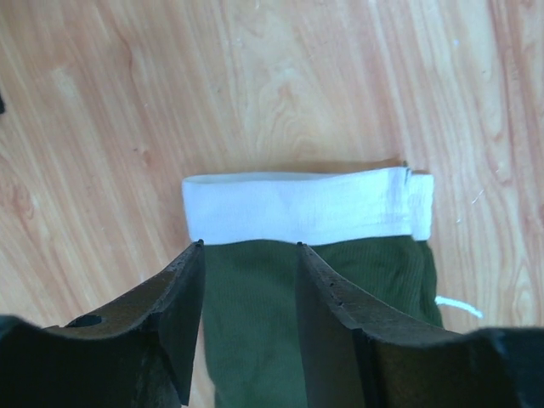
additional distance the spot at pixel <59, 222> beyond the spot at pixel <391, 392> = 18.3 cm
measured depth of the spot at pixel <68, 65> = 20.8 cm
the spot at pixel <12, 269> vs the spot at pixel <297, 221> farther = The spot at pixel <12, 269>
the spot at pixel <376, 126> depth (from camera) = 19.7 cm
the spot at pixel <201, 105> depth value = 20.5 cm
